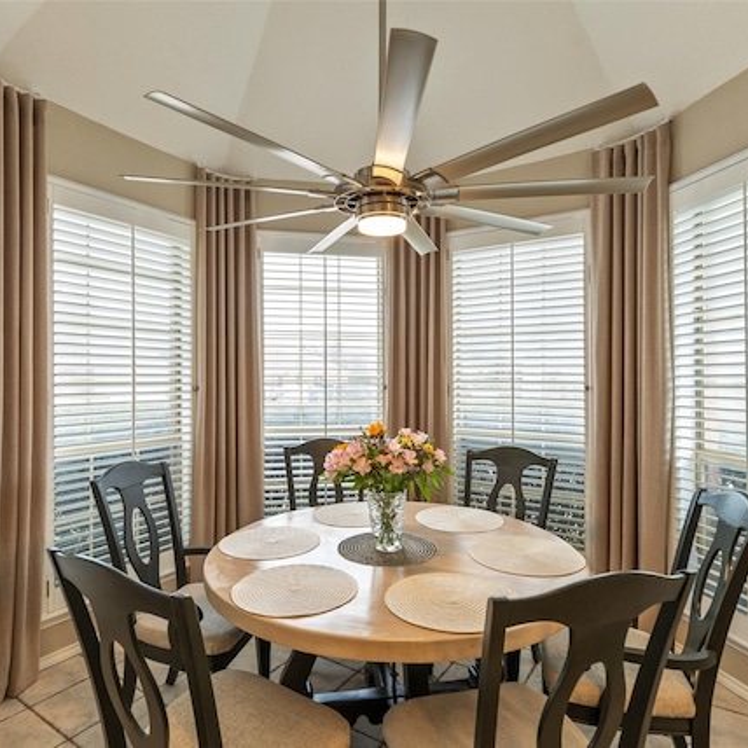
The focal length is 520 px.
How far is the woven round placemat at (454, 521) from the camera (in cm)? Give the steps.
Edges: (414, 516), (503, 523)
Physical size: about 40.4 cm
Apparent size = sqrt((503 - 414)^2 + (523 - 516)^2) = 89 px
Distance from the camera = focal length * physical size / apparent size = 520 * 40.4 / 89 = 236.0 cm
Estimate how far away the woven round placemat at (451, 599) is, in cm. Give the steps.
Edges: (384, 594), (486, 607)
Physical size: about 30.6 cm
Apparent size = sqrt((486 - 384)^2 + (607 - 594)^2) = 103 px
Distance from the camera = focal length * physical size / apparent size = 520 * 30.6 / 103 = 154.5 cm
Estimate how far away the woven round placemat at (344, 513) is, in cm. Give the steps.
Edges: (313, 514), (368, 514)
Physical size: about 26.0 cm
Apparent size = 368 - 313 = 55 px
Distance from the camera = focal length * physical size / apparent size = 520 * 26.0 / 55 = 245.8 cm
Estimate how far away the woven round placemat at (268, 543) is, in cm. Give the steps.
Edges: (217, 544), (319, 544)
Physical size: about 40.0 cm
Apparent size = 319 - 217 = 102 px
Distance from the camera = focal length * physical size / apparent size = 520 * 40.0 / 102 = 203.9 cm
